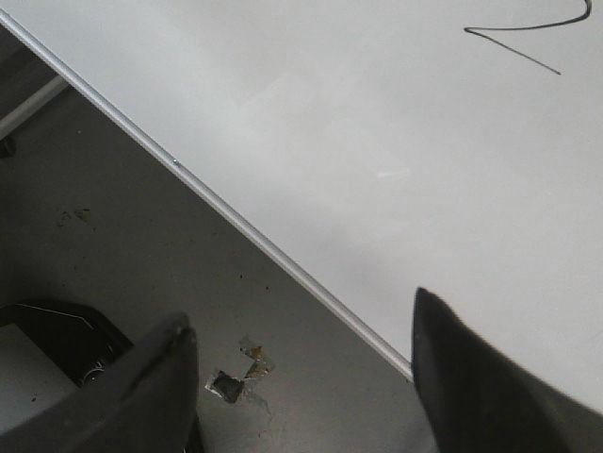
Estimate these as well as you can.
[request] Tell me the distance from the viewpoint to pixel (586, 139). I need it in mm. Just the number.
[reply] 265
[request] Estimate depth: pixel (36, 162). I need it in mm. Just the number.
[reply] 1150
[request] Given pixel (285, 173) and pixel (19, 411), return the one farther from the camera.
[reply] pixel (19, 411)
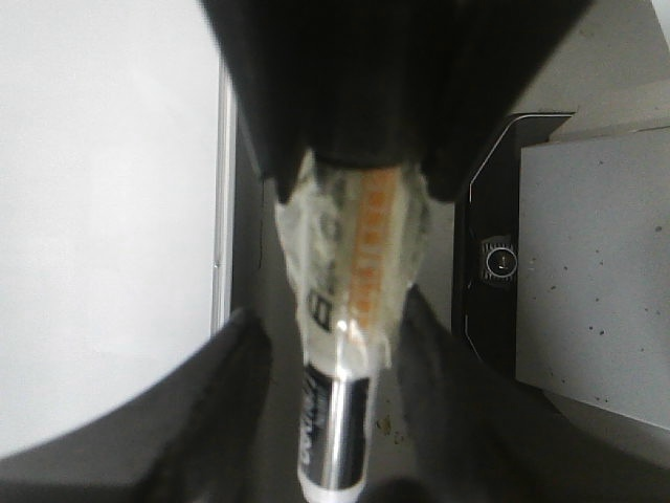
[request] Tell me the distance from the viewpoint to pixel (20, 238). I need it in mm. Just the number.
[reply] 298
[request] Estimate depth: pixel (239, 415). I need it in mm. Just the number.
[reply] 97
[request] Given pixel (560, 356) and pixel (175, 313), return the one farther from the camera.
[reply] pixel (560, 356)
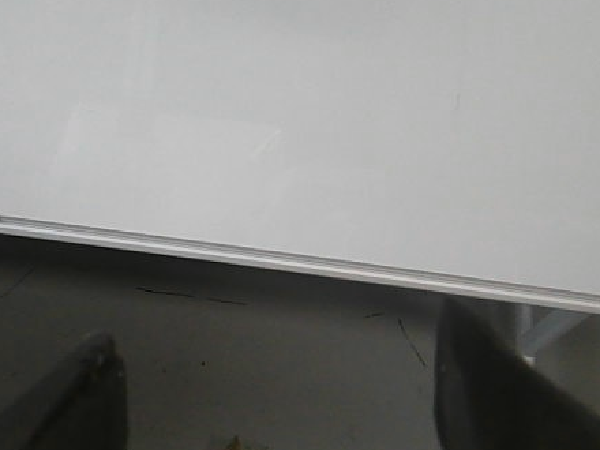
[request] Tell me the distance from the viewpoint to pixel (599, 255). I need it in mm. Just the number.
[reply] 512
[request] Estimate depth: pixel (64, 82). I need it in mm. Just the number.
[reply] 470
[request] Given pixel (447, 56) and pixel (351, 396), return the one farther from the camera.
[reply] pixel (351, 396)
